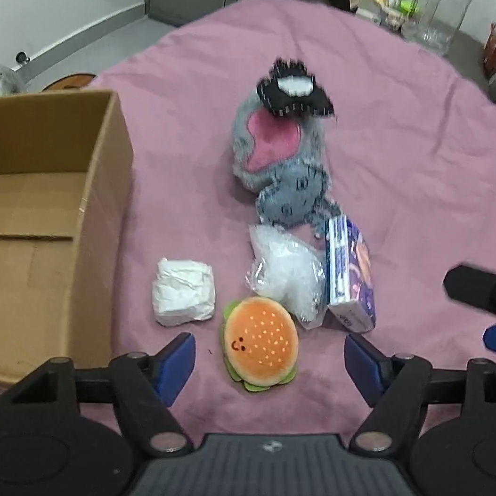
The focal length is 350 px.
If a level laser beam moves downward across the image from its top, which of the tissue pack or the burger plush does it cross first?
the tissue pack

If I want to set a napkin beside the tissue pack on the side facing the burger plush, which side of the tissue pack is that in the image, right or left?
left

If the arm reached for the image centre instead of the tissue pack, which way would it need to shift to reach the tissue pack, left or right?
right

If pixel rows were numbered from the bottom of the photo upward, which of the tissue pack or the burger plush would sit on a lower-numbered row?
the burger plush

